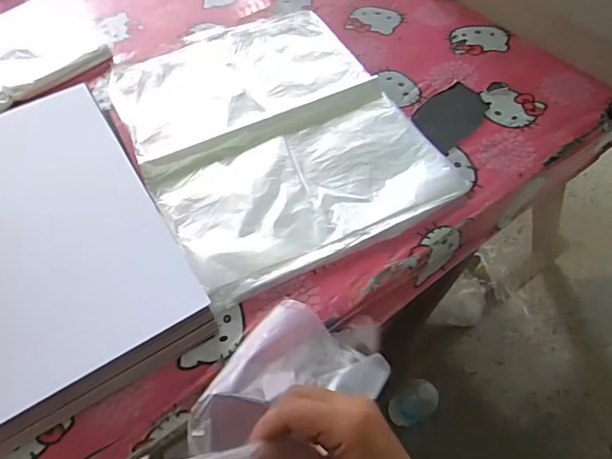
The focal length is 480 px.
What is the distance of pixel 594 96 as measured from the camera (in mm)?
622

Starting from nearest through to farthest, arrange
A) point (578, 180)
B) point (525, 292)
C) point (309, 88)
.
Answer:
point (309, 88)
point (525, 292)
point (578, 180)

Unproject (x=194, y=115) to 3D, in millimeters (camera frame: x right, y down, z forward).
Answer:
(-151, -154, 636)

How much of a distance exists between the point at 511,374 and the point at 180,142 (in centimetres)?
111.5

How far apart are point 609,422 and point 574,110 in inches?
37.88

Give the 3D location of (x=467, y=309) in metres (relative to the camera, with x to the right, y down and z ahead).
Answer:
(0.352, 0.174, 1.046)

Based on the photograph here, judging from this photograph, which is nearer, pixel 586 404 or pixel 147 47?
pixel 147 47

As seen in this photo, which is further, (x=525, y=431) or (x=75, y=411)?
(x=525, y=431)

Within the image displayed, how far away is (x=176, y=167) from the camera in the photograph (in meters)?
0.575

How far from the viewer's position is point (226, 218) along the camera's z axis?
0.527m

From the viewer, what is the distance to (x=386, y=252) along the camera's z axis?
0.500 metres

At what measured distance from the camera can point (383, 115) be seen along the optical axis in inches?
24.36

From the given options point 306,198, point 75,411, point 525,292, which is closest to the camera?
point 75,411

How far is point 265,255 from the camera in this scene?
1.618 ft

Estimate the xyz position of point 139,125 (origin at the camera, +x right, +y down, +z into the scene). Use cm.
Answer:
(-22.3, -13.9, 62.9)

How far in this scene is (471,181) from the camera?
0.552 m

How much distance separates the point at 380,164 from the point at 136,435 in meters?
0.383

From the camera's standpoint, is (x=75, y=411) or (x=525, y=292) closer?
(x=75, y=411)

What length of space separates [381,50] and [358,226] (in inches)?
13.09

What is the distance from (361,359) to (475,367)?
1.062m

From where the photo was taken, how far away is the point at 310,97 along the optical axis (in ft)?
2.101

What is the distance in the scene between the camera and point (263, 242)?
1.648 ft

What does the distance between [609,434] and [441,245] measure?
1.022 meters
